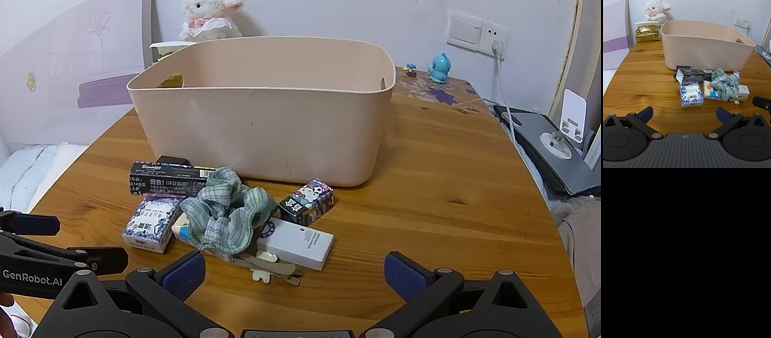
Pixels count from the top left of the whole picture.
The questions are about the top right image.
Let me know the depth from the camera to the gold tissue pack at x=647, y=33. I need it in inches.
About 16.1 in
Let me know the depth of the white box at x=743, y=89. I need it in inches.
About 9.6 in
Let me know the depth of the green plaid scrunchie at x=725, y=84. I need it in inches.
About 8.5 in
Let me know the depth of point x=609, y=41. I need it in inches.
About 19.1 in
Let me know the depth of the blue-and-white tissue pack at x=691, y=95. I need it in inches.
About 8.3 in
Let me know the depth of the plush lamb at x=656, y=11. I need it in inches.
About 16.2 in
